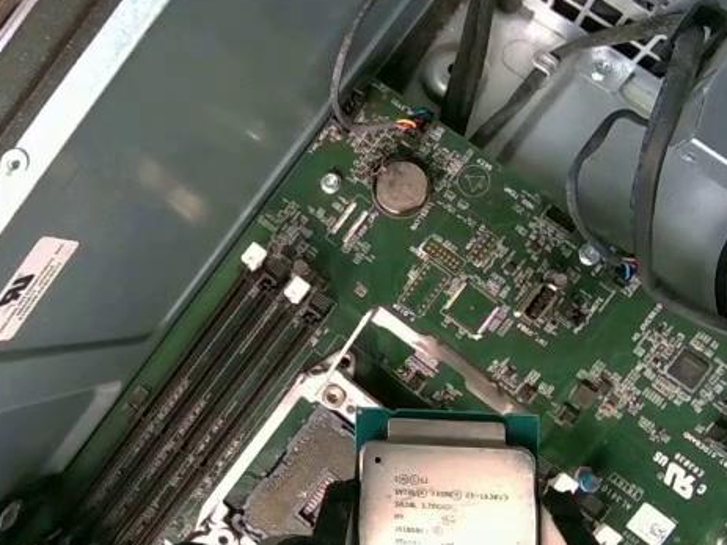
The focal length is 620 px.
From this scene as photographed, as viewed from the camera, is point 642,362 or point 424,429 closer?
point 424,429

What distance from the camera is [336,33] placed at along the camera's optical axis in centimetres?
20.1

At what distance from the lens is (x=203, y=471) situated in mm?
239

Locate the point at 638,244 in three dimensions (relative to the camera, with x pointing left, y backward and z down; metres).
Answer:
(-0.083, -0.196, -0.009)

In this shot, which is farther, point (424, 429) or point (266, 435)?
point (266, 435)

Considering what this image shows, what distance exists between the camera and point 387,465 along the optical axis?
0.502 ft

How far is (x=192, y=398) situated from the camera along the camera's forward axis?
24.3cm

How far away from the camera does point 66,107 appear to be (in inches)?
3.81

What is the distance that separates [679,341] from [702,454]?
0.040m

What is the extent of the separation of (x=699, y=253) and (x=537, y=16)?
111 mm

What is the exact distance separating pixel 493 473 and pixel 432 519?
19mm

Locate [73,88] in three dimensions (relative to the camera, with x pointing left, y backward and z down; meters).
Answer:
(0.047, -0.097, -0.030)

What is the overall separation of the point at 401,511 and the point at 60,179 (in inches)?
4.27

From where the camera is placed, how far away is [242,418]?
24.0cm

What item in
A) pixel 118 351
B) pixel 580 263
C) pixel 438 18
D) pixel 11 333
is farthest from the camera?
pixel 438 18

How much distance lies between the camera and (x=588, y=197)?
251mm

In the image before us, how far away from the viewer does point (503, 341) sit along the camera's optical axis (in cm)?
23.6
